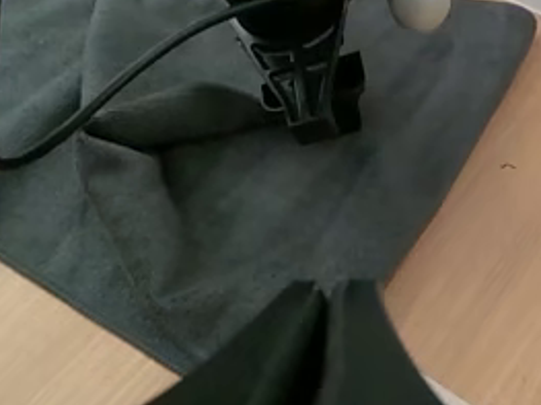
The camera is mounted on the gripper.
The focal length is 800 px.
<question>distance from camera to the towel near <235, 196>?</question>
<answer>48.2cm</answer>
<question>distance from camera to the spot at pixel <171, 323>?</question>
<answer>43.6cm</answer>
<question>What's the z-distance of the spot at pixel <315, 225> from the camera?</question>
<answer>46.6cm</answer>
